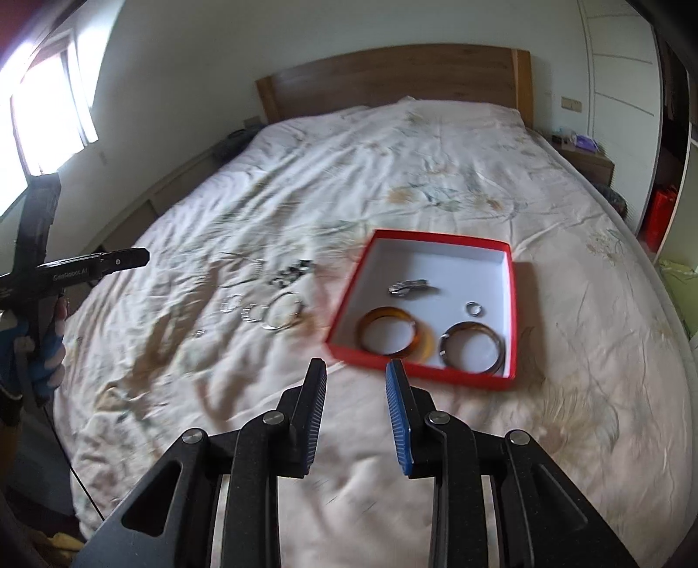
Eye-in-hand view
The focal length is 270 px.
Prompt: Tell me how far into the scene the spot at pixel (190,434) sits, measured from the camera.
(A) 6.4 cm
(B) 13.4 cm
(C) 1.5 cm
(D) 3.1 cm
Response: (A) 6.4 cm

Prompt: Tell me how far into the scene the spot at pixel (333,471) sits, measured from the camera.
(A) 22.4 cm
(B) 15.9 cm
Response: (A) 22.4 cm

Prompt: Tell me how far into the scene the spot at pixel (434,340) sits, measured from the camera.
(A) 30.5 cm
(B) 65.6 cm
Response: (A) 30.5 cm

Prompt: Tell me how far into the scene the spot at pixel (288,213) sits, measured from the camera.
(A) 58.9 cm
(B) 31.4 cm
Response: (A) 58.9 cm

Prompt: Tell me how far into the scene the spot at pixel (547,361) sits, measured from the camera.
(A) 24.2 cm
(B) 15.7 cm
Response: (A) 24.2 cm

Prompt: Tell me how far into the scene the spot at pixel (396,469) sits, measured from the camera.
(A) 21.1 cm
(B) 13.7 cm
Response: (A) 21.1 cm

